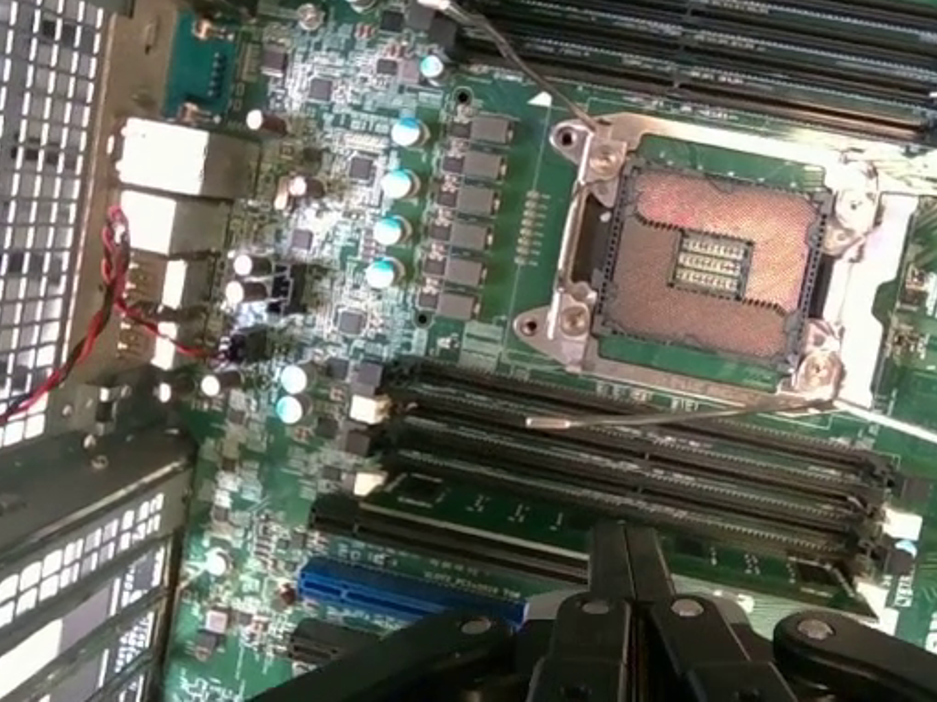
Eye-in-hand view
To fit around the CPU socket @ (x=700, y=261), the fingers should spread 5.9cm.
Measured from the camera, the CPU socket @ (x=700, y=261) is 20.8cm away.
